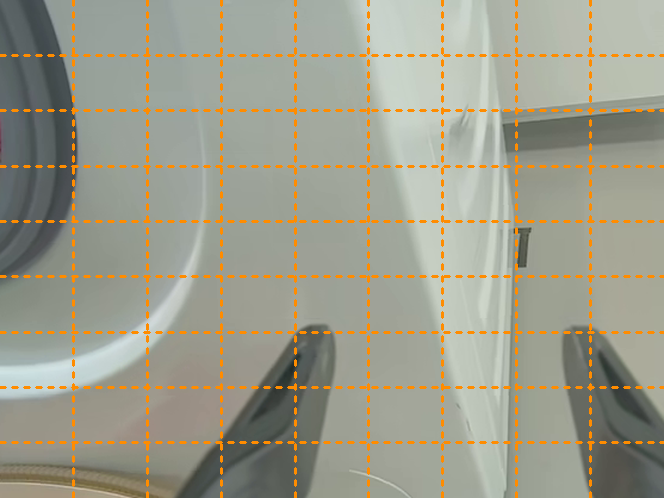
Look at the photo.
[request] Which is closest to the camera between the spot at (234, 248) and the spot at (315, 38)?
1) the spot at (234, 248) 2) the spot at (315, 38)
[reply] 2
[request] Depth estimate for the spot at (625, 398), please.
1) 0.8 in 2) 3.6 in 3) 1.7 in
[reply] 2
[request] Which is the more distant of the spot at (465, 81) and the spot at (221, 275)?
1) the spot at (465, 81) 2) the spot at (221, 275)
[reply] 1
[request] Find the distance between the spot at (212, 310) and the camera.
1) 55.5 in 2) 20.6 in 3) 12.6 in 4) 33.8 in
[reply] 3
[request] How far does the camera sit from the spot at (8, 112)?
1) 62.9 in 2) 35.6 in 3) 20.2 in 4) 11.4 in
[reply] 4
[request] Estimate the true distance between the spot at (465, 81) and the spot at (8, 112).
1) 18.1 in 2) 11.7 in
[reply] 2
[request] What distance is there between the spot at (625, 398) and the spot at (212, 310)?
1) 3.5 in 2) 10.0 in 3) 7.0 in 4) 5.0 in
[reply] 2
